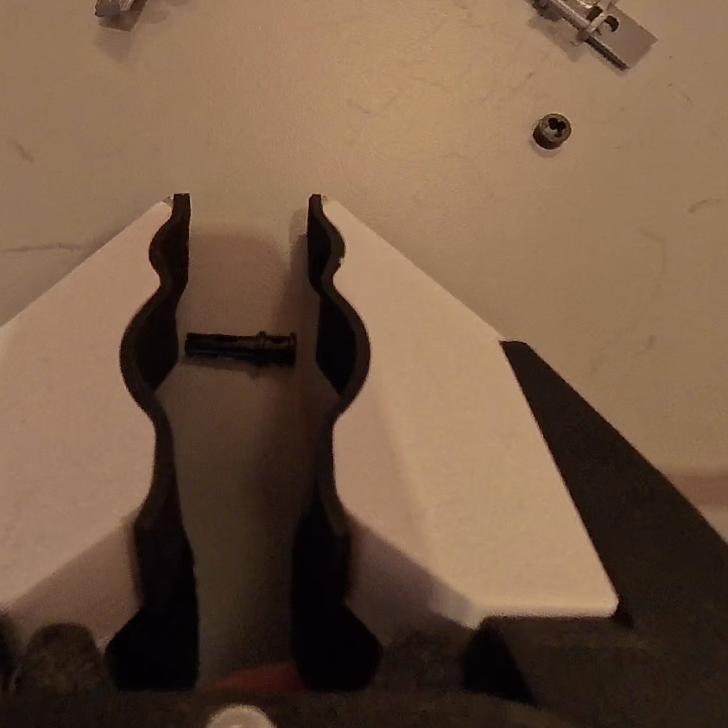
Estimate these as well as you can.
Tell me how far into the scene the surface at column 619, row 128 sits, measured from the camera. Answer in cm. Roughly 17.2 cm.
Camera-to-dark round bush at column 552, row 131 range? Answer in cm. Around 17.0 cm.
How far is the grey tabletop at column 362, row 124 from me, looking through this camera? Answer in cm. I'd say 16.3 cm.
From the viewpoint of this shot, is the surface at column 616, row 256 under 30 cm away? True or false? True.
Tell me how far into the scene the small black pin at column 242, row 345 sits, measured from the camera. Answer in cm. Estimated at 14.8 cm.
How far back from the lens is the surface at column 696, row 118? Answer in cm. About 17.5 cm.
Please give distance of the grey tabletop at column 362, row 124 from the dark round bush at column 552, row 131. Answer in cm. About 4.5 cm apart.
